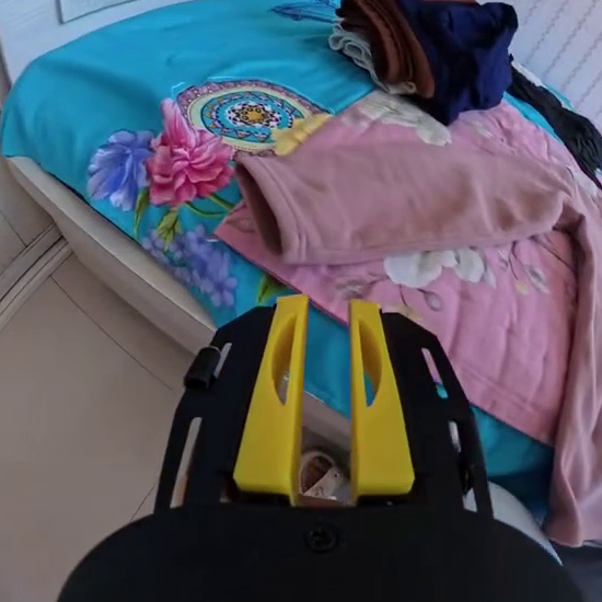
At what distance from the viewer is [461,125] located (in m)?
0.501

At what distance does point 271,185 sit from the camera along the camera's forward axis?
0.825ft

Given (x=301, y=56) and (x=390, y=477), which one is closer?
(x=390, y=477)

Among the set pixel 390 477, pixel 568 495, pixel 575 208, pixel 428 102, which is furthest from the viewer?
pixel 428 102

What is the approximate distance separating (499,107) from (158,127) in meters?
0.792

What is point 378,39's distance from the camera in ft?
1.388

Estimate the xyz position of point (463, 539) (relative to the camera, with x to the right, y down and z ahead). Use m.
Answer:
(0.029, 0.045, 0.042)

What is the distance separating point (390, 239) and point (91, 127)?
1.326 feet

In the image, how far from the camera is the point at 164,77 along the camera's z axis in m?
0.371

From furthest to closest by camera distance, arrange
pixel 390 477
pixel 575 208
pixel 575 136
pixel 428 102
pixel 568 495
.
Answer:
1. pixel 575 136
2. pixel 428 102
3. pixel 575 208
4. pixel 568 495
5. pixel 390 477

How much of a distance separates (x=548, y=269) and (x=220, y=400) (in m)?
0.453

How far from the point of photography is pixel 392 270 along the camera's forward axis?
282 millimetres

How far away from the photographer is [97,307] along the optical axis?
0.844m

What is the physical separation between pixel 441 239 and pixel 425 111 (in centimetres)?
37.2

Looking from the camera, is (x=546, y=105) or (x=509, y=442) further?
(x=546, y=105)

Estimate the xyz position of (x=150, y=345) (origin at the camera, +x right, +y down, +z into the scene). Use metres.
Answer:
(-0.433, 0.126, 0.827)

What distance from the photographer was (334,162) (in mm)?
319

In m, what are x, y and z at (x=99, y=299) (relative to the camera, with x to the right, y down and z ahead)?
(-0.634, -0.003, 0.855)

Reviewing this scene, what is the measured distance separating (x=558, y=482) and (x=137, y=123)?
64.9cm

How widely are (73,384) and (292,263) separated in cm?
84.6

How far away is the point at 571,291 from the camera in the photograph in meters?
0.334

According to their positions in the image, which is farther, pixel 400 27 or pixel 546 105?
pixel 546 105

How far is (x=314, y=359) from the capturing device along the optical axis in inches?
11.72
